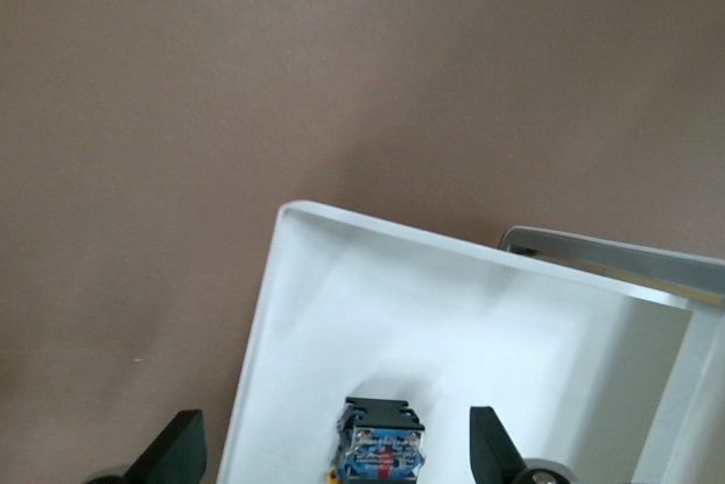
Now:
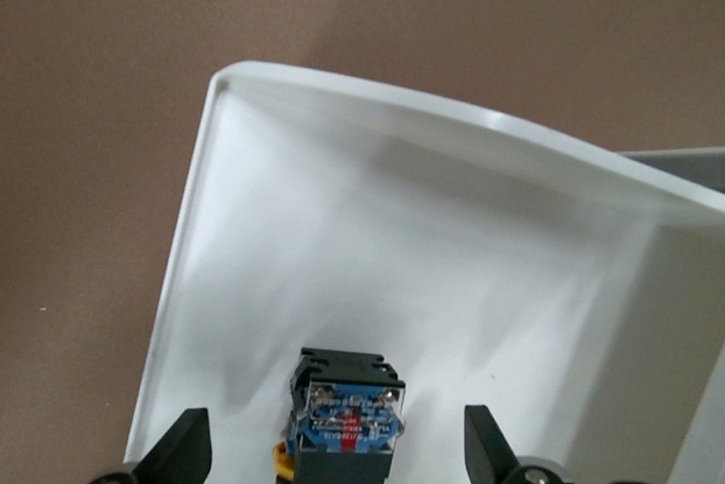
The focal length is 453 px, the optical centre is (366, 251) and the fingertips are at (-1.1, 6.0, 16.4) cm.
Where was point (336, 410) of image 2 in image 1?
[374, 447]
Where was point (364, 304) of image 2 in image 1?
[393, 365]
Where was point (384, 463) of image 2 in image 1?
out of view
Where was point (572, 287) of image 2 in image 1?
[557, 351]
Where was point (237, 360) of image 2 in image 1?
[297, 409]
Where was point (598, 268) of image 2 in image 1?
[577, 337]
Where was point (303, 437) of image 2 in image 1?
[350, 468]
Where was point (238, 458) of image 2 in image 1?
[299, 481]
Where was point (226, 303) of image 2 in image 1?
[292, 365]
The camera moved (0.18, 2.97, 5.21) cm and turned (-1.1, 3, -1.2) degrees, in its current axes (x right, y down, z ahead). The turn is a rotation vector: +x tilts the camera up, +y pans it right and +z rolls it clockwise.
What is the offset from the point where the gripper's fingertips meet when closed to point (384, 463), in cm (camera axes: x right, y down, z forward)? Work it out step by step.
In image 1: out of view, so can't triangulate
Depth ≈ 16.0 cm
Right of the camera = (x - centre x) * depth / focal length = (384 - 366) * 16.0 / 453 = 0.6 cm
Down from the camera = (y - centre y) * depth / focal length = (463 - 251) * 16.0 / 453 = 7.5 cm
From the fingertips = (right, down, depth) - fingertips = (0.6, 7.5, 16.0) - (-1.1, 6.0, 16.4) = (1.7, 1.5, -0.4) cm
Between the fingers? maybe
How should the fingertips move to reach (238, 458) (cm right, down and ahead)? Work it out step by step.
In image 1: (299, 481)
Lens distortion: small
With the camera's turn undone = (299, 481) rotated by (1.1, -3, 1.2) degrees = (271, 471)
Disparity in x = 271 - 238 = 33 px
Pixels from centre = 271 - 366 = -95 px
Depth = (focal length * move right - pixels from centre * move ahead) / disparity = (453 * 0.18 - (-95) * 5.21) / 33 = (81.54 - (-494.95)) / 33 = 576.49 / 33 = 17.5 cm
Right of the camera = (x - centre x) * depth / focal length = (238 - 366) * 17.5 / 453 = -4.9 cm
Down from the camera = (y - centre y) * depth / focal length = (458 - 251) * 17.5 / 453 = 8.0 cm
From the fingertips = (right, down, depth) - fingertips = (-4.9, 8.0, 17.5) - (-1.1, 6.0, 16.4) = (-3.8, 2.0, 1.1) cm
Between the fingers? no
